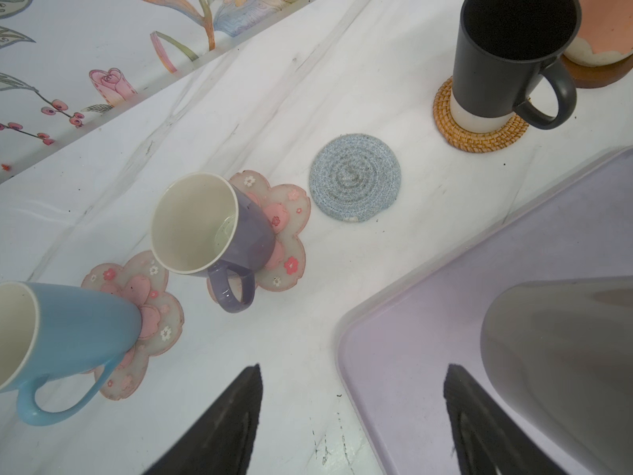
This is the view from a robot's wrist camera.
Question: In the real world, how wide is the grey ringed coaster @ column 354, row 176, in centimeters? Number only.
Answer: 10.8

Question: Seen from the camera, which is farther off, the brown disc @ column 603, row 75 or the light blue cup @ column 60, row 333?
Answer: brown disc

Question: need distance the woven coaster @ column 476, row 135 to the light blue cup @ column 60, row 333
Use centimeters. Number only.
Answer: 43.4

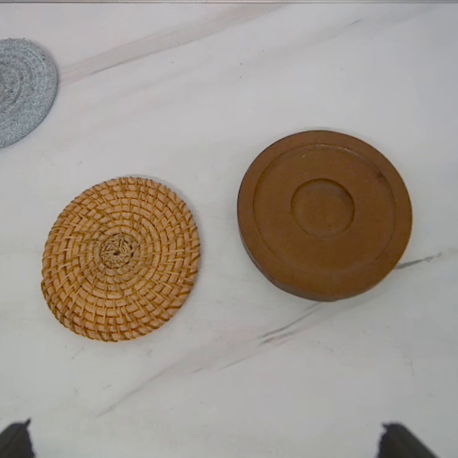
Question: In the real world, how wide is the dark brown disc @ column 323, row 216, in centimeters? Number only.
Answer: 10.8

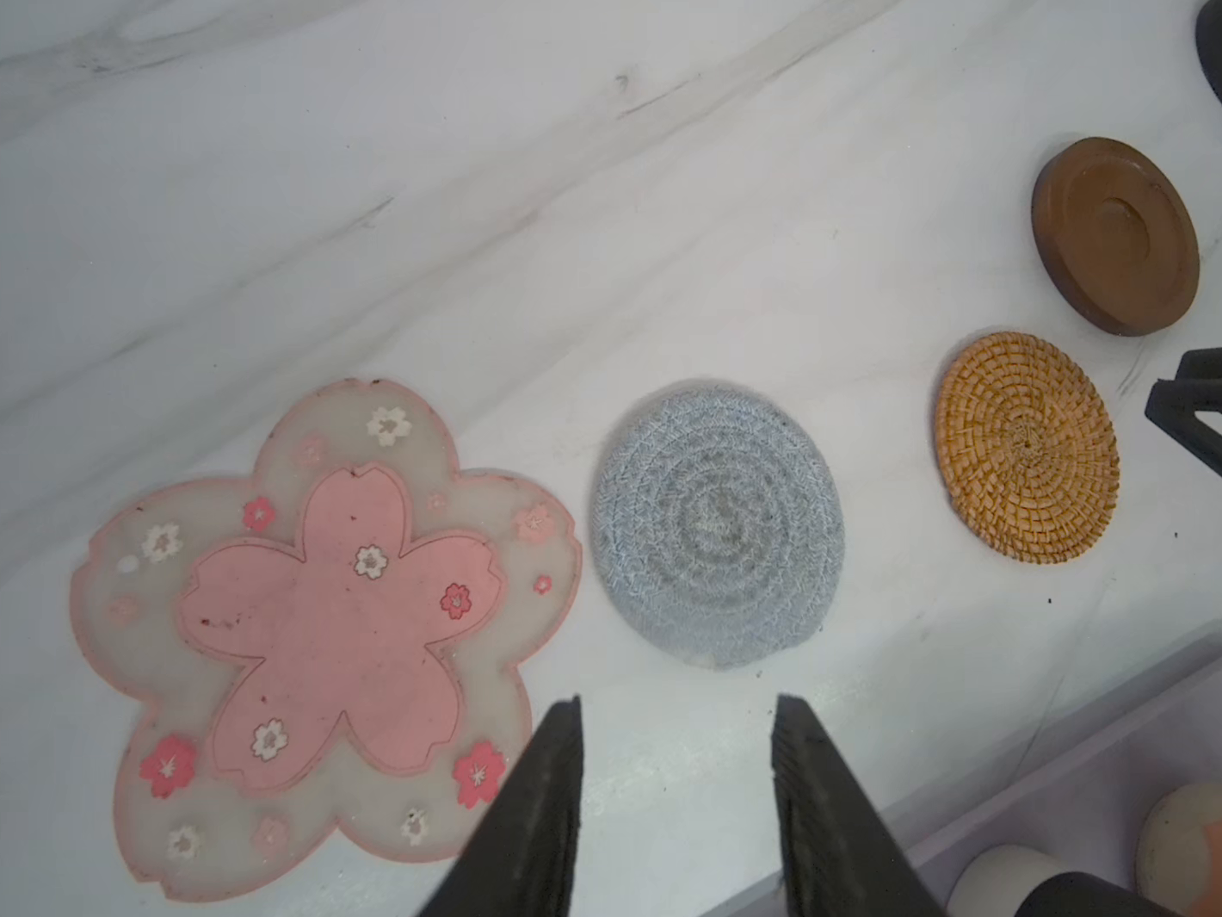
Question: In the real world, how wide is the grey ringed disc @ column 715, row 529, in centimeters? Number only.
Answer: 10.7

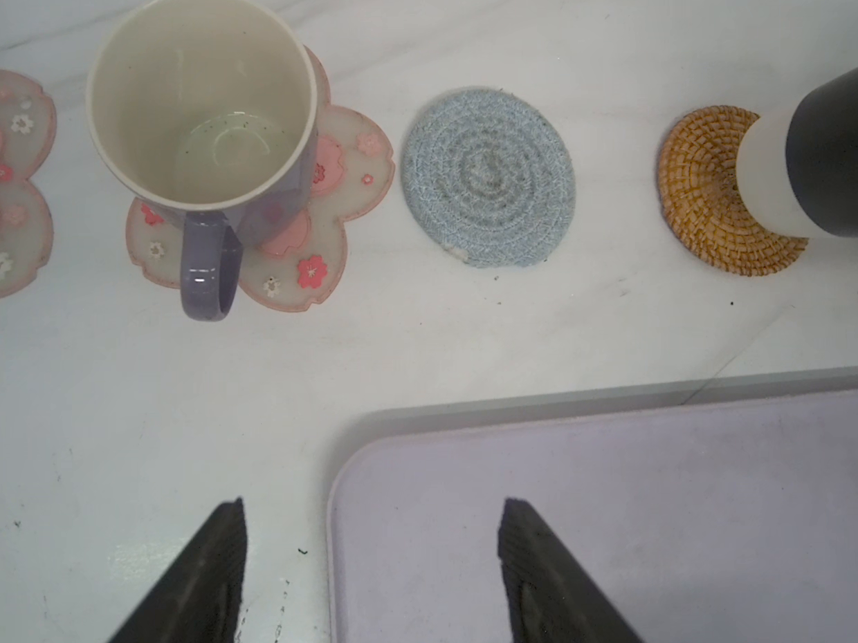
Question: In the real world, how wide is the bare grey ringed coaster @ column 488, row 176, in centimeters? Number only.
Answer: 11.0

